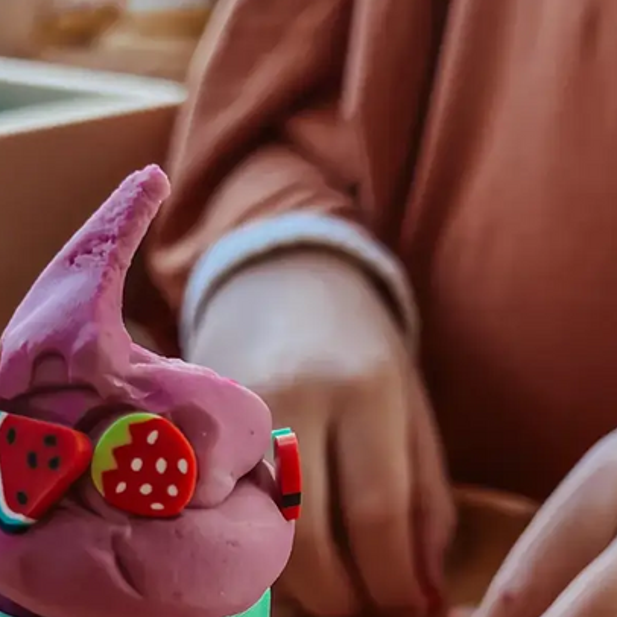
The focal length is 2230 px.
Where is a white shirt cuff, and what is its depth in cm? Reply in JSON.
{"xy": [297, 239], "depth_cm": 60.8}
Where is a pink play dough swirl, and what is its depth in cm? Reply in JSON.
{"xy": [90, 395], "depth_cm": 40.9}
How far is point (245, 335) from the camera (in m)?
0.58
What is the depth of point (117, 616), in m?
0.41
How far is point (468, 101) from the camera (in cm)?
61.5
